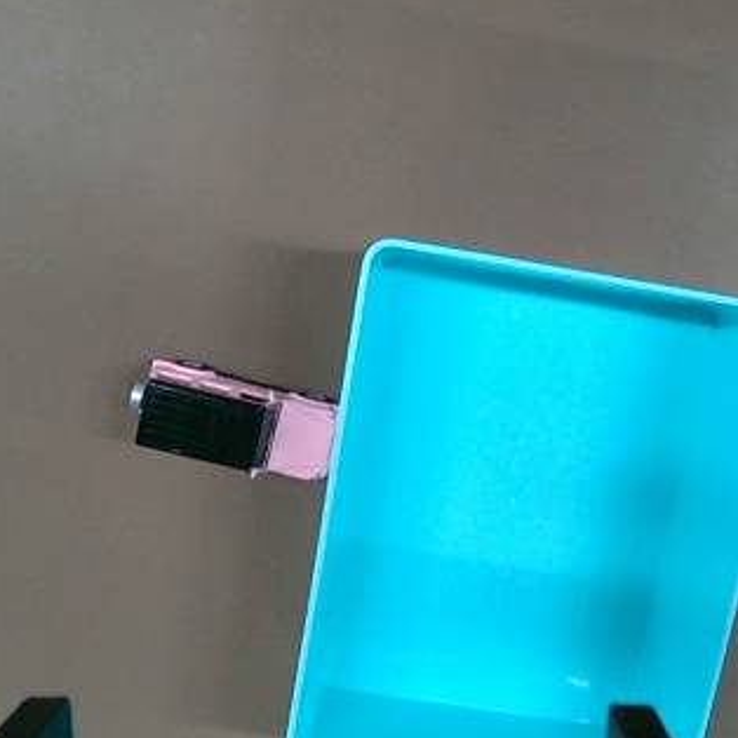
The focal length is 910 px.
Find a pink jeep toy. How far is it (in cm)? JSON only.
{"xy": [210, 414], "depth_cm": 53.5}
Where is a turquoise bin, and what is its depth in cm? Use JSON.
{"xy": [555, 450], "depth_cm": 60.1}
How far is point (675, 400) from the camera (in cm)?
59.7
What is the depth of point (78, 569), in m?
0.606
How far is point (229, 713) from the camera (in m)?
0.628
